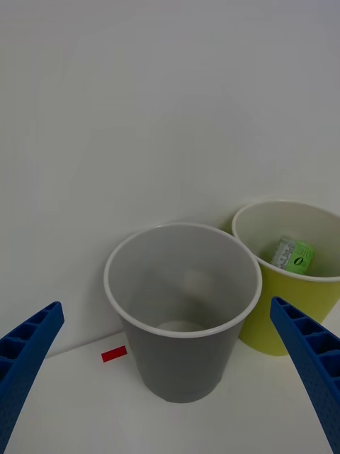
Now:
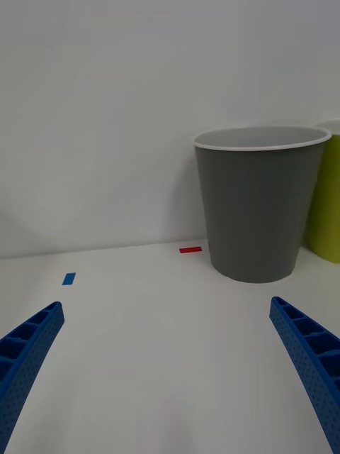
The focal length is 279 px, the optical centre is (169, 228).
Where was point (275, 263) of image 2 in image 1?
[208, 386]
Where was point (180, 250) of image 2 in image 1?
[103, 356]
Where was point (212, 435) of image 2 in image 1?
out of view
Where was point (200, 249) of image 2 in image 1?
[125, 350]
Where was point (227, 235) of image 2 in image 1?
[157, 374]
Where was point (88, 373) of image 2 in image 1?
out of view
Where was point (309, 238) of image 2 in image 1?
hidden
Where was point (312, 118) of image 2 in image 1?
[232, 206]
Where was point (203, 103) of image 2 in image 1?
[113, 212]
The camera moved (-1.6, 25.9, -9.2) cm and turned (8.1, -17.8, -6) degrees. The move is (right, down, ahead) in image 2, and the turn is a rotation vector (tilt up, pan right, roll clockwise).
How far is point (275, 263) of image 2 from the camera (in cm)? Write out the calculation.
Same point in image 1: (208, 386)
Lens distortion: small
Without the rotation = (208, 386) rotated by (-8.1, 17.8, 6) degrees = (290, 471)
Disparity in y = 471 − 263 = 208 px
Pixels from centre = 471 − 228 = 243 px
Depth = (focal length × move down − pixels from centre × move ahead) ÷ disparity = (279 × 25.9 − 243 × (-9.2)) ÷ 208 = (7226.1 − (-2235.6)) ÷ 208 = 9461.7 ÷ 208 = 45.5 cm
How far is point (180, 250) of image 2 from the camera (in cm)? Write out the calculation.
Same point in image 1: (103, 356)
Lens distortion: small
Without the rotation = (103, 356) rotated by (-8.1, 17.8, 6) degrees = (174, 399)
Disparity in y = 399 − 250 = 149 px
Pixels from centre = 399 − 228 = 171 px
Depth = (focal length × move down − pixels from centre × move ahead) ÷ disparity = (279 × 25.9 − 171 × (-9.2)) ÷ 149 = (7226.1 − (-1573.2)) ÷ 149 = 8799.3 ÷ 149 = 59.1 cm
